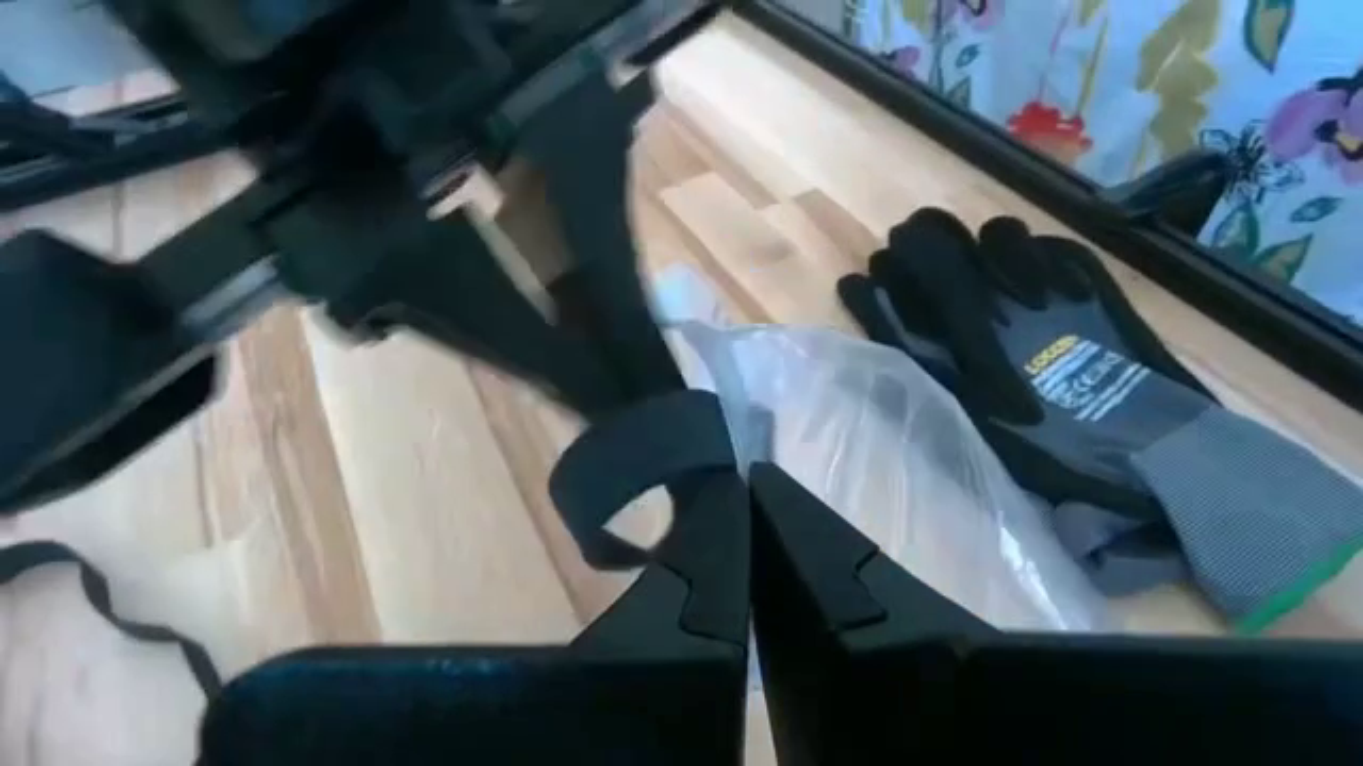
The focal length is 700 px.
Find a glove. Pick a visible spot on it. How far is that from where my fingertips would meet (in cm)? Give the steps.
Where the fingertips would meet: at (744, 502), depth ≈ 10.9 cm
Glove: at (1006, 309), depth ≈ 32.8 cm
Forward = object depth − fingertip depth = 32.8 − 10.9 = 21.9 cm
Right of the fingertips ≈ 14.6 cm
Down from the fingertips ≈ -5.4 cm
Total distance = √(forward² + right² + down²) = √(21.9² + 14.6² + (-5.4)²) = 26.9 cm
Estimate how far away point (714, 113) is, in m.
0.500
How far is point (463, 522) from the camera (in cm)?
29.3
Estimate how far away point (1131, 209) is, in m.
0.364
